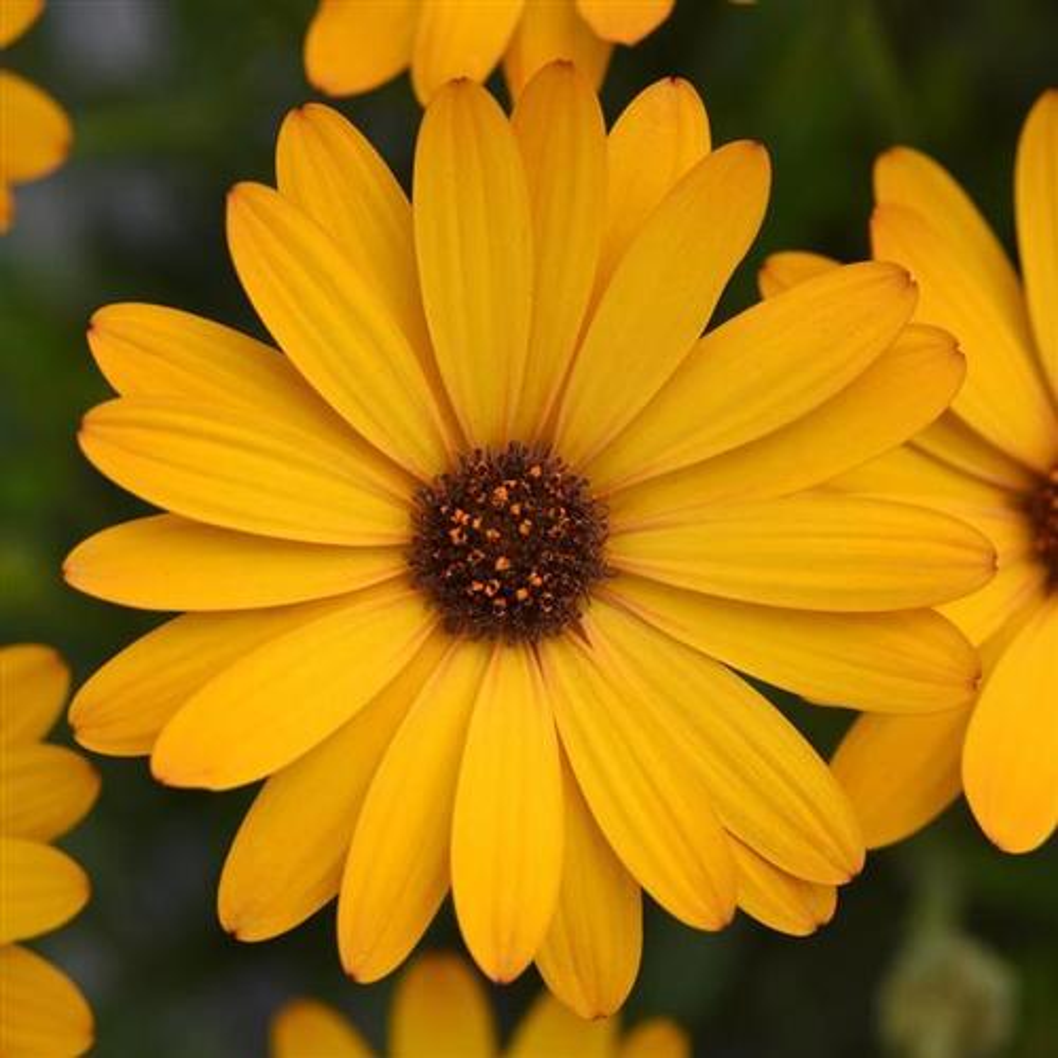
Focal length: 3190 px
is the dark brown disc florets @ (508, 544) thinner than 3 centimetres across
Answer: yes
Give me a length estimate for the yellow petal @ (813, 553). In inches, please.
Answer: 0.9 inches
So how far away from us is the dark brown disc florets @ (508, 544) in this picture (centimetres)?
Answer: 21.5 centimetres
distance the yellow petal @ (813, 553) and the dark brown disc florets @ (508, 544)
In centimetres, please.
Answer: 2.5 centimetres
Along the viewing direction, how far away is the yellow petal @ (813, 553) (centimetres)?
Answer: 20.0 centimetres
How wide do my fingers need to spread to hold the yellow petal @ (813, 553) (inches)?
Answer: 0.3 inches
